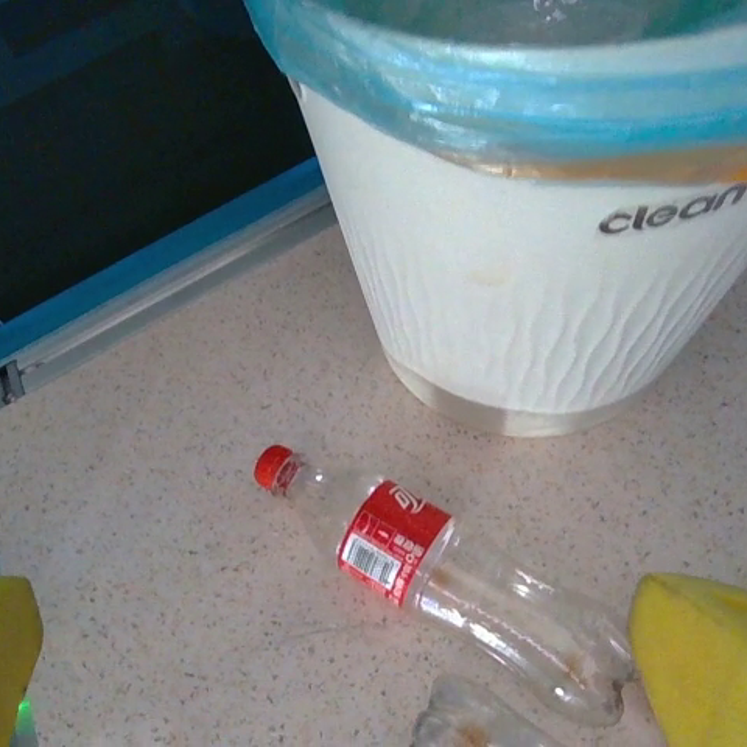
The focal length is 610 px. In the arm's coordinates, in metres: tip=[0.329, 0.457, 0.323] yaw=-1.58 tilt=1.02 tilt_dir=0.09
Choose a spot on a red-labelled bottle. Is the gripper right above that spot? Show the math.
Red-labelled bottle: pixel (397, 545)
Spot straight below the gripper: (417, 713)
Gap right in the picture ≈ -0.002 m
Gap up in the picture ≈ 0.080 m
Picture right, in the arm's axes = (cos(yaw), sin(yaw)) = (cos(-1.58), sin(-1.58)) = (-0.009, -1.000)
Picture up, in the arm's axes = (-sin(yaw), cos(yaw)) = (1.000, -0.009)
Move = gap right · picture right + gap up · picture up = -0.002 · (-0.009, -1.000) + 0.080 · (1.000, -0.009) = (0.080, 0.001) m
New position = tip + move = (0.329, 0.457) + (0.080, 0.001) = (0.409, 0.458) m
Length of the move = √(0.080² + 0.001²) = 0.080 m
Lined up (within 0.02 m)? 0.080 ≥ 0.02, so no
